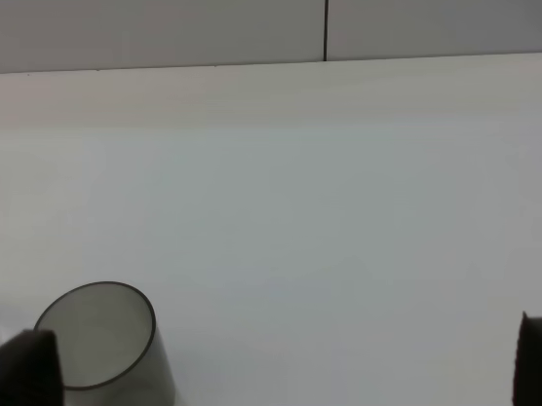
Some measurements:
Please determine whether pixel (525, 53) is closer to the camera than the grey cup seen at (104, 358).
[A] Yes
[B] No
B
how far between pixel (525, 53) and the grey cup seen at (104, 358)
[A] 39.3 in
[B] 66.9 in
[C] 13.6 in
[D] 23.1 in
D
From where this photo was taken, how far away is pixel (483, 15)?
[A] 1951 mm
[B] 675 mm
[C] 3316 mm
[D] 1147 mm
B
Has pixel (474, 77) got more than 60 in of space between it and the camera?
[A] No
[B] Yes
A
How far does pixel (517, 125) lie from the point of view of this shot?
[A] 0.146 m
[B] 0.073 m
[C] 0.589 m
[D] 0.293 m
C
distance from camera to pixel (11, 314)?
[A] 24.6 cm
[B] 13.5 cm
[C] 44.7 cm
C
